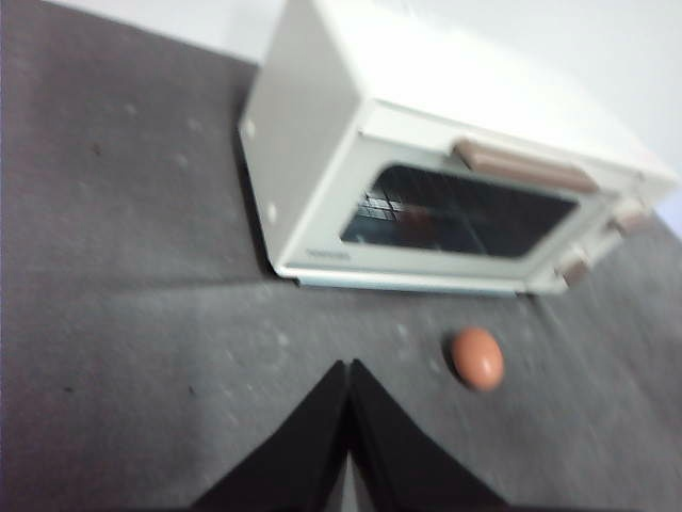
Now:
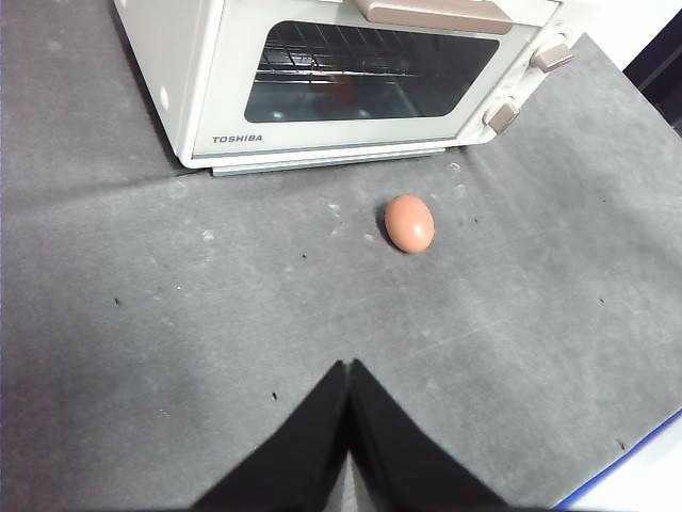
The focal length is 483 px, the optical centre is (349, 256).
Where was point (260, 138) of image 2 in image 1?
[346, 256]
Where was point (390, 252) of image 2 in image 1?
[455, 384]
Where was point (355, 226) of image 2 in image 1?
[421, 352]
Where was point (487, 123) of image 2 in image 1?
[557, 270]
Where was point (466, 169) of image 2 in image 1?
[534, 315]
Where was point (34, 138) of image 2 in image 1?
[150, 231]
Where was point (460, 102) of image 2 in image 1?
[532, 249]
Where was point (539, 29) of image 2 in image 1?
[618, 196]
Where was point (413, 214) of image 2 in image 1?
[482, 350]
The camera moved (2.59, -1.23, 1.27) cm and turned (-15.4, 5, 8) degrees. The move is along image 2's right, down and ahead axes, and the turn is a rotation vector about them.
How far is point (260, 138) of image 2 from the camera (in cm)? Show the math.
Same point in image 1: (346, 256)
Lens distortion: small
Without the rotation = (346, 256) rotated by (15.4, -5, -8) degrees = (293, 127)
Parallax in x = 293 − 260 = 33 px
Pixels from centre = 293 − 349 = -56 px
Depth = (focal length × move right − pixels from centre × move ahead) / parallax = (483 × 2.59 − (-56) × 1.27) / 33 = (1250.97 − (-71.12)) / 33 = 1322.09 / 33 = 40.1 cm
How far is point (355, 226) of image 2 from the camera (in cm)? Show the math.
Same point in image 1: (421, 352)
Lens distortion: small
Without the rotation = (421, 352) rotated by (15.4, -5, -8) degrees = (381, 213)
Parallax in x = 381 − 355 = 26 px
Pixels from centre = 381 − 349 = 32 px
Depth = (focal length × move right − pixels from centre × move ahead) / parallax = (483 × 2.59 − 32 × 1.27) / 26 = (1250.97 − 40.64) / 26 = 1210.33 / 26 = 46.6 cm
